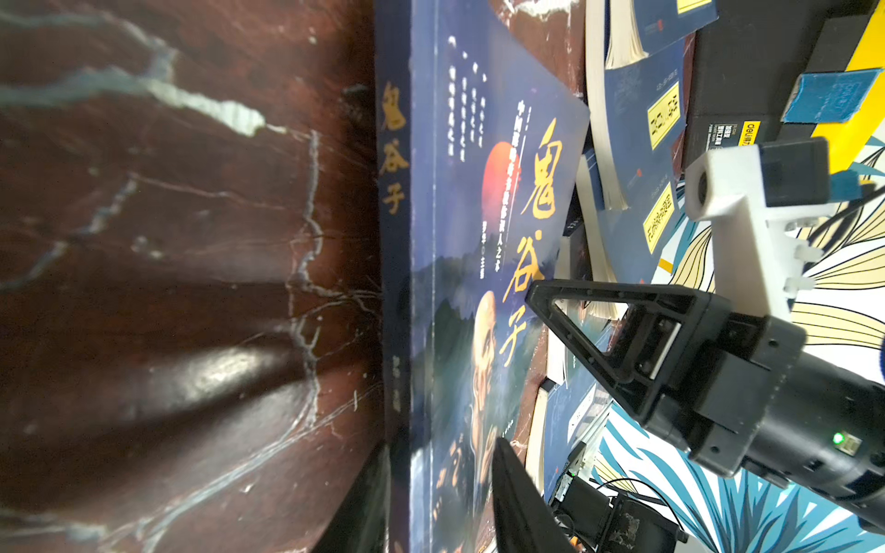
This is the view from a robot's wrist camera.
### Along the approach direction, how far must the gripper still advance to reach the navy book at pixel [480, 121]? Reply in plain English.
Only counting the approach direction, the navy book at pixel [480, 121] is forward of the fingertip plane by 2.1 in.

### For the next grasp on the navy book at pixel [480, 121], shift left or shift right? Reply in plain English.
Relative to my fingers, the navy book at pixel [480, 121] is on my right.

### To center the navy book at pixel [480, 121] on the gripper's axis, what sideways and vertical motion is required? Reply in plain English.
The alignment correction needed for the navy book at pixel [480, 121] in the end effector's frame is 0.5 in to the right and 3.3 in up.

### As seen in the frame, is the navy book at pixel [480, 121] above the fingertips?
Yes.

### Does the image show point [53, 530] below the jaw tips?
Yes.

